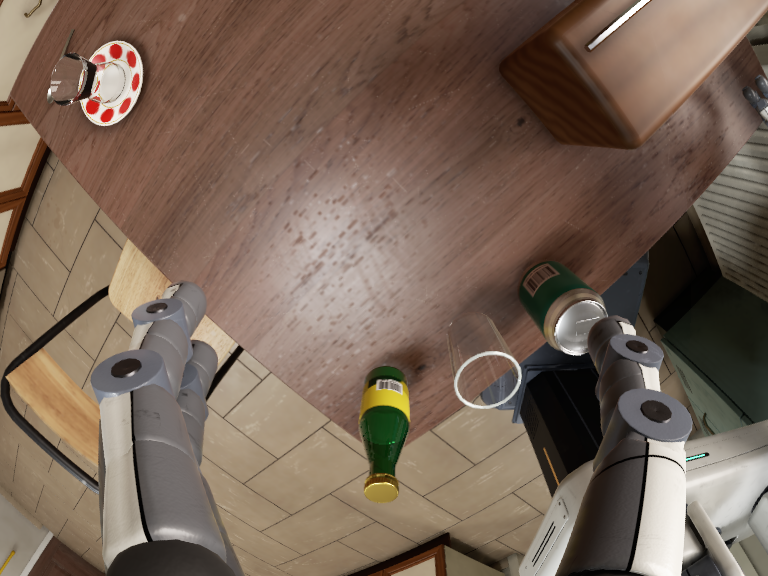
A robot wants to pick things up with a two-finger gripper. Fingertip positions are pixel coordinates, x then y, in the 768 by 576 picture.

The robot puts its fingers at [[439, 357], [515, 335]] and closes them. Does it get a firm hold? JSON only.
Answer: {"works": true}

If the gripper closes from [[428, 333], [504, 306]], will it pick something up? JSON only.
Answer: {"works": false, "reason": "misses"}

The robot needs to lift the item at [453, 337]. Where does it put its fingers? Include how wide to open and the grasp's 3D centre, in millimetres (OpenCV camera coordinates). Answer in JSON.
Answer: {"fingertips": [[442, 379], [522, 349]], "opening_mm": 87, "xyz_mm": [100, 78, 382]}

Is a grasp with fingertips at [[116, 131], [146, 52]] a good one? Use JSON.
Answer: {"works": false, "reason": "misses"}

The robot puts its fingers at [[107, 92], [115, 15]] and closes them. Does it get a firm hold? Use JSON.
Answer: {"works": false, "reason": "slips"}

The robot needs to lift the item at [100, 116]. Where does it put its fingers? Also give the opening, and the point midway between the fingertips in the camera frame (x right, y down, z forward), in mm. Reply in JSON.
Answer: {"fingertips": [[80, 118], [103, 41]], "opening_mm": 87, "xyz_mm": [-311, -221, 292]}

